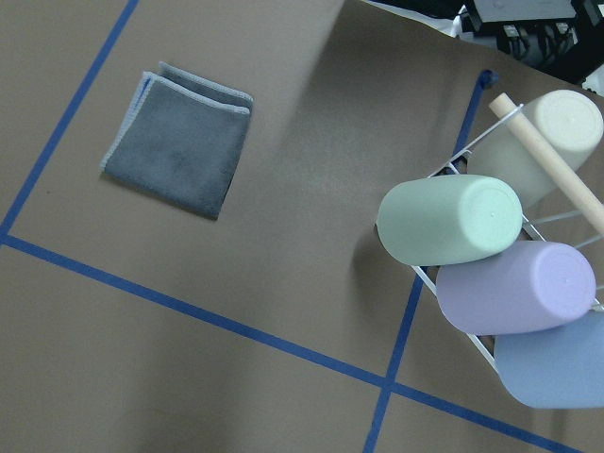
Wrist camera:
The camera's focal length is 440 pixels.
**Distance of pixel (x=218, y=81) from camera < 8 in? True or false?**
False.

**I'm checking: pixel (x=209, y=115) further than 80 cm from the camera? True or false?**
False.

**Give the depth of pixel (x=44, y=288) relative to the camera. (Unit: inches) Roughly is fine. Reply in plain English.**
In camera coordinates, pixel (x=44, y=288) has a depth of 16 in.

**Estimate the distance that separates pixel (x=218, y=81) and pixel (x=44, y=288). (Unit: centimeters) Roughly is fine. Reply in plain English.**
The distance from pixel (x=218, y=81) to pixel (x=44, y=288) is 27 cm.

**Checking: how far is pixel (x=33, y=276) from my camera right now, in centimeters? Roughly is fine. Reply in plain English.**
Pixel (x=33, y=276) lies at roughly 41 cm from the camera.

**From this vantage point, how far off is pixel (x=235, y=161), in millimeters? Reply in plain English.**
In camera coordinates, pixel (x=235, y=161) has a depth of 437 mm.

